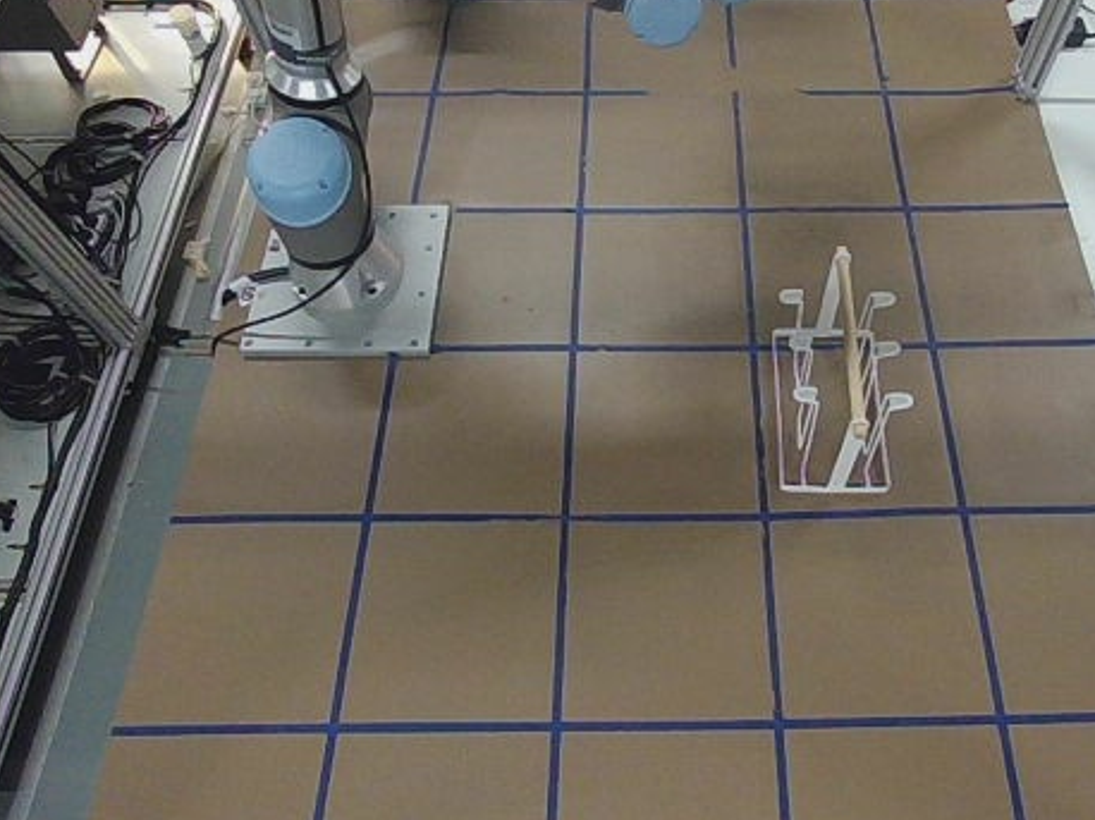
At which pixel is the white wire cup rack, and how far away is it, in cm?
(833, 407), 113.2 cm
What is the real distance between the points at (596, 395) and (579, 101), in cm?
53.7
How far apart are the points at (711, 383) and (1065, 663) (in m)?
0.525
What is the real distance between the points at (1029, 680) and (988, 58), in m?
1.004
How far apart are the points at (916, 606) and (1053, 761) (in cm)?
20.4
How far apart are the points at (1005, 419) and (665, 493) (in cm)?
44.5
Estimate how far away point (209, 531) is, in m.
1.056
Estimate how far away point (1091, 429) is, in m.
1.115
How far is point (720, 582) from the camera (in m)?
1.024
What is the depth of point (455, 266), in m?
1.253
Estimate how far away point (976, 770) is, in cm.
91.8
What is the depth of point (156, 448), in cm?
200.1
